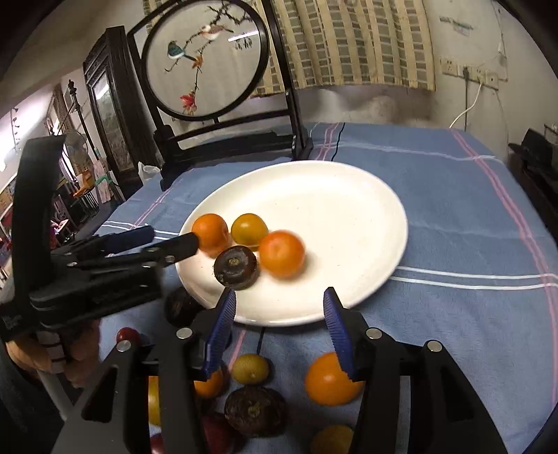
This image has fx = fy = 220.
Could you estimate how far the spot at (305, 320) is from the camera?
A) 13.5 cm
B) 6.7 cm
A)

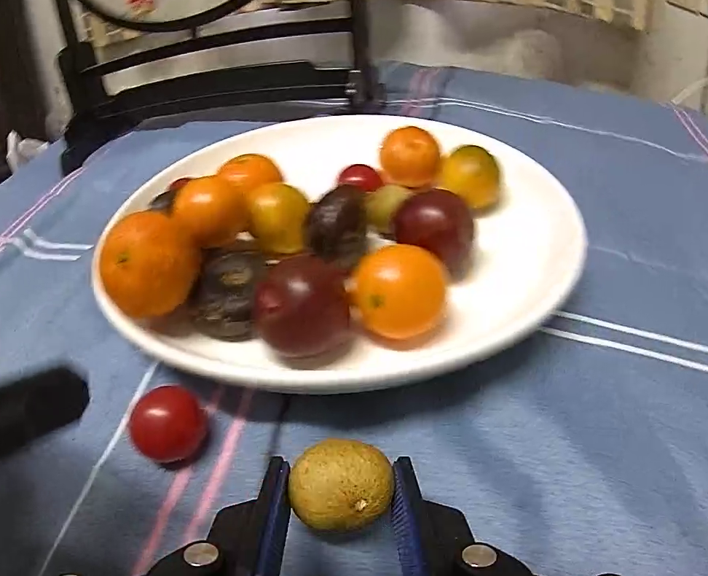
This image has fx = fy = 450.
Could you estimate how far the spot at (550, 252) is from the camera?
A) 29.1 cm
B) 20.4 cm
B)

